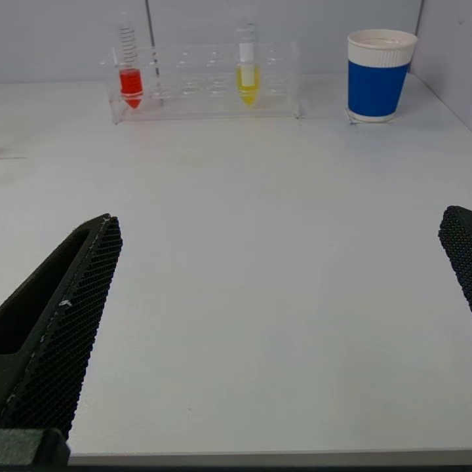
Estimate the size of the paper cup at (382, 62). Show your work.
Physical span ~ 10.9 cm
Edges: (382, 29), (382, 120)
Span in the image = 120 - 29 = 91 px
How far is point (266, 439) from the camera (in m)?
0.22
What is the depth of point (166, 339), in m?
0.27
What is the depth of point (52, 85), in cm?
66.7
